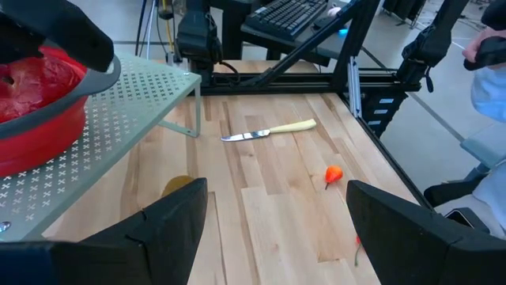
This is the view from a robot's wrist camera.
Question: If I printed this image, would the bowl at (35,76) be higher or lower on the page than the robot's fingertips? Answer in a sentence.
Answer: In the image, the bowl at (35,76) appears higher than the robot's fingertips.

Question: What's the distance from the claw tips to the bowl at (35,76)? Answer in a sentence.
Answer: The bowl at (35,76) is 23.3 centimetres away.

